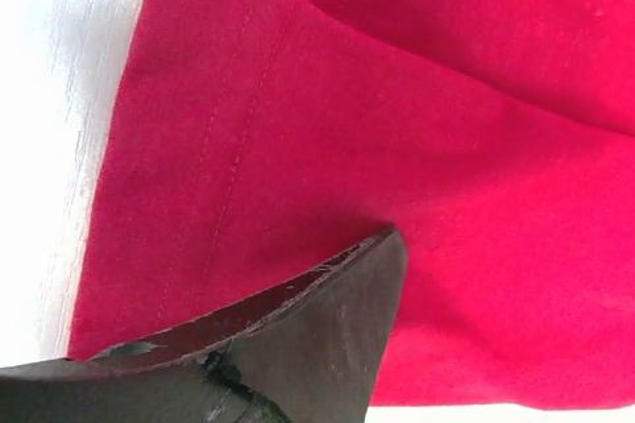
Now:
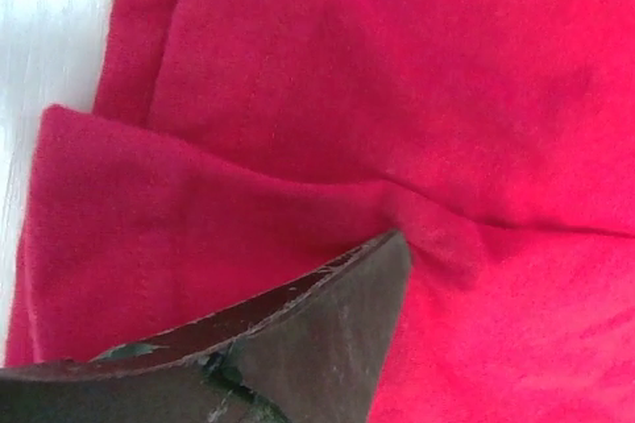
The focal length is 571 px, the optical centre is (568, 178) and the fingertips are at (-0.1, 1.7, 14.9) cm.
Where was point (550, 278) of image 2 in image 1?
[616, 183]
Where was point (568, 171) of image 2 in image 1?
out of view
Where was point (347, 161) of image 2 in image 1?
[439, 32]
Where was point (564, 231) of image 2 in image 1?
[633, 135]
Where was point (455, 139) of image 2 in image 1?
[540, 23]
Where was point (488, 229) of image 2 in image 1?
[563, 121]
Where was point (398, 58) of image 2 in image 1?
out of view
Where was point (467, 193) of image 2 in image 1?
[543, 79]
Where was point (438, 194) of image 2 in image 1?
[515, 78]
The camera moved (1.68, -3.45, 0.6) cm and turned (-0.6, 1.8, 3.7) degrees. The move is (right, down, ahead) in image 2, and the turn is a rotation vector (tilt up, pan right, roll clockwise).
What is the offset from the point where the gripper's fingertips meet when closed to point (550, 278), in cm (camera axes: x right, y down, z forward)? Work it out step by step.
In image 1: (616, 183)
Lens distortion: small
Corrected for the turn = (616, 183) rotated by (0.6, -1.8, -3.7) degrees = (598, 174)
Disparity in y = 174 - 278 = -104 px
Pixels from centre = 174 - 178 = -4 px
Depth = (focal length * move down - pixels from centre * move ahead) / disparity = (571 * (-3.45) - (-4) * 0.6) / (-104) = (-1969.95 - (-2.4)) / (-104) = -1967.55 / (-104) = 18.9 cm
Right of the camera = (x - centre x) * depth / focal length = (550 - 568) * 18.9 / 571 = -0.6 cm
Down from the camera = (y - centre y) * depth / focal length = (278 - 178) * 18.9 / 571 = 3.3 cm
Offset = (right, down, depth) - fingertips = (-0.6, 3.3, 18.9) - (-0.1, 1.7, 14.9) = (-0.5, 1.6, 4.0) cm
Would the fingertips close on that exact spot? no
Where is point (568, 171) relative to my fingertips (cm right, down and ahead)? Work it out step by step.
In image 1: out of view, so can't triangulate
Depth ≈ 17.6 cm
Right of the camera = (x - centre x) * depth / focal length = (568 - 568) * 17.6 / 571 = 0.0 cm
Down from the camera = (y - centre y) * depth / focal length = (171 - 178) * 17.6 / 571 = -0.2 cm
Offset = (right, down, depth) - fingertips = (0.0, -0.2, 17.6) - (-0.1, 1.7, 14.9) = (0.1, -1.9, 2.7) cm
Would the fingertips close on that exact spot? no
